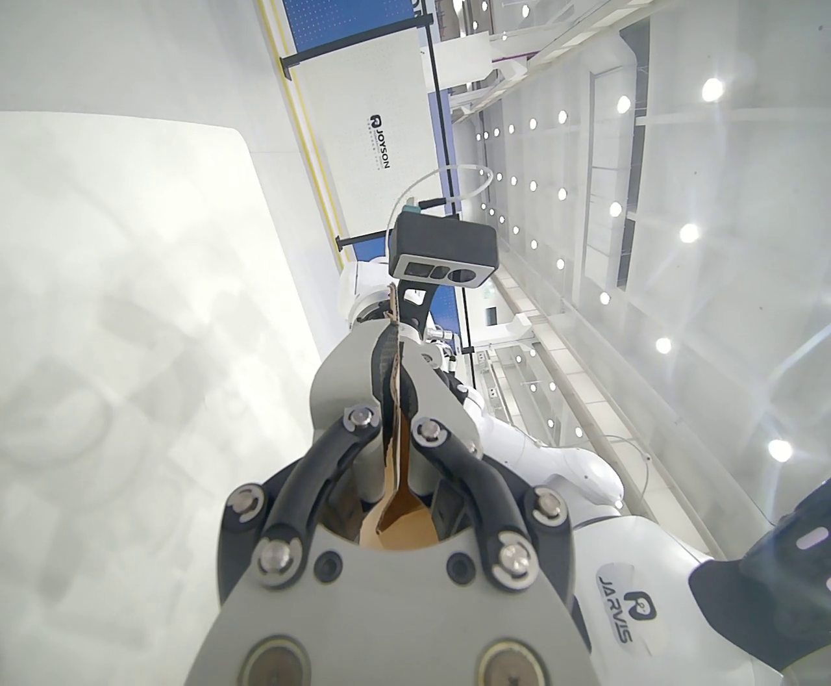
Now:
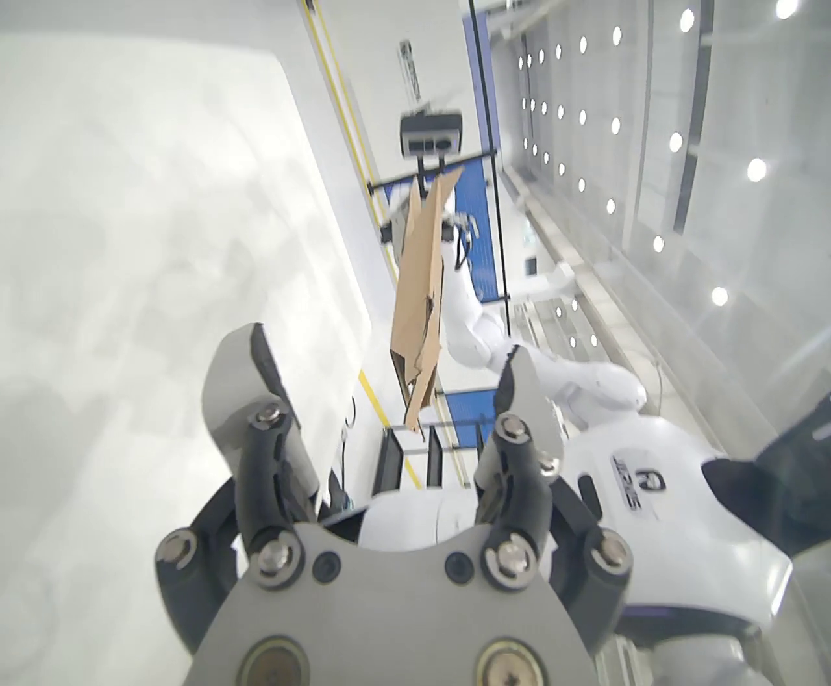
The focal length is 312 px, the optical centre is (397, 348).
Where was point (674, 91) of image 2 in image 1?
[613, 165]
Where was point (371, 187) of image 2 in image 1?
[340, 242]
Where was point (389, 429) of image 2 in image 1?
hidden
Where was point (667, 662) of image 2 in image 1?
out of view
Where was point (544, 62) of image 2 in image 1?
[499, 137]
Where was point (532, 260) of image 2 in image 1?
[492, 309]
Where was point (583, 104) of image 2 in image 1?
[534, 175]
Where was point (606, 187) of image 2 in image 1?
[556, 247]
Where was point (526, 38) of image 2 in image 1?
[483, 115]
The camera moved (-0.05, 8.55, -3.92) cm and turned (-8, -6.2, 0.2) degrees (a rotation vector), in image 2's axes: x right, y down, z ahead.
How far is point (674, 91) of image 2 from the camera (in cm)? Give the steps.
Same point in image 1: (613, 165)
Lens distortion: too large to triangulate
Depth ≈ 350.6 cm
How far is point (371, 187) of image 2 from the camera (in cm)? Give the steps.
Same point in image 1: (340, 242)
Lens distortion: small
With the camera's turn undone = (340, 242) rotated by (8, 6.2, -0.2) degrees = (372, 193)
Disparity in y = 193 - 187 = 6 px, too small to triangulate
Depth ≈ 291.7 cm
